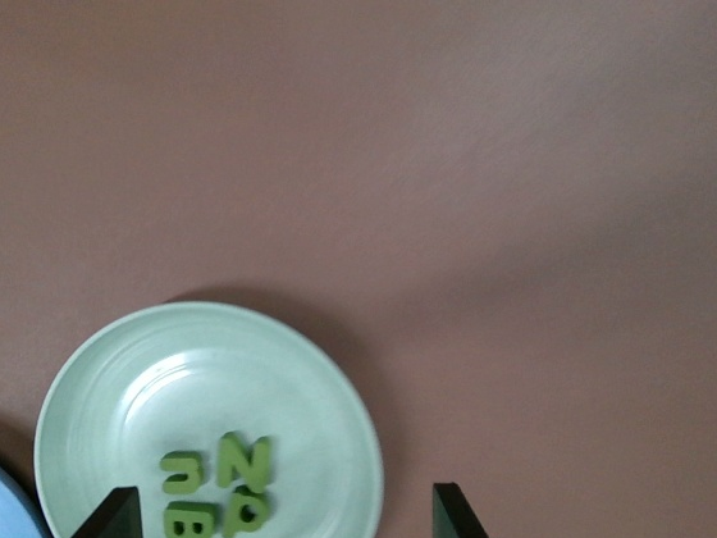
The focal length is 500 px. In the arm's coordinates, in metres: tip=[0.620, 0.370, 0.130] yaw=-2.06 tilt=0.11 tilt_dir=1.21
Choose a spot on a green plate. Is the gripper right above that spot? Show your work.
Green plate: at (305, 384)
Where the gripper would land: (321, 390)
Gap right in the image ≈ -0.009 m
Gap up in the image ≈ 0.002 m
Image right, in the arm's axes = (cos(yaw), sin(yaw)) = (cos(-2.06), sin(-2.06)) = (-0.470, -0.883)
Image up, in the arm's axes = (-sin(yaw), cos(yaw)) = (0.883, -0.470)
Move = gap right · image right + gap up · image up = -0.009 · (-0.470, -0.883) + 0.002 · (0.883, -0.470) = (0.006, 0.007) m
Target = tip + move = (0.620, 0.370) + (0.006, 0.007) = (0.626, 0.377) m
Length of the move = √(0.006² + 0.007²) = 0.009 m
Lined up (within 0.02 m)? 0.009 < 0.02, so yes
